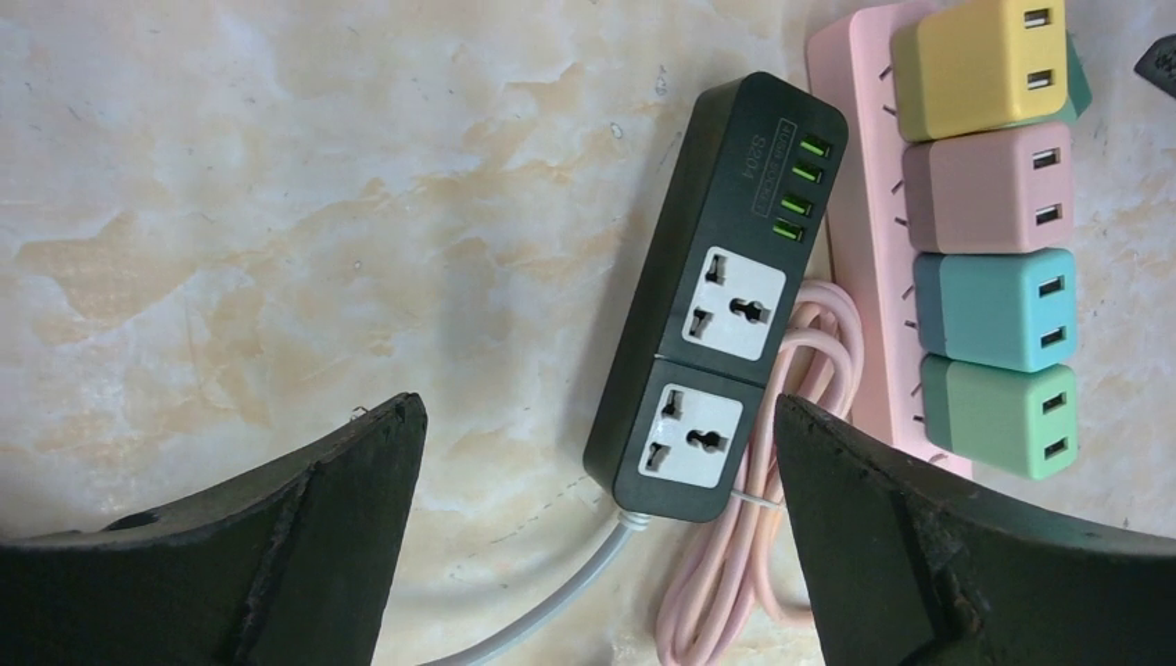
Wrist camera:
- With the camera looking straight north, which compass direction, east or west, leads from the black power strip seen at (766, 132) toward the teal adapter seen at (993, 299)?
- East.
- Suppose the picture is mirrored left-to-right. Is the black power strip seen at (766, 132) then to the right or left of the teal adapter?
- Right.
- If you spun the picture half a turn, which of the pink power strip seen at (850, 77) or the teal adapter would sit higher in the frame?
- The teal adapter.
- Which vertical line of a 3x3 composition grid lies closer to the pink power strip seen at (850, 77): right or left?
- Right.
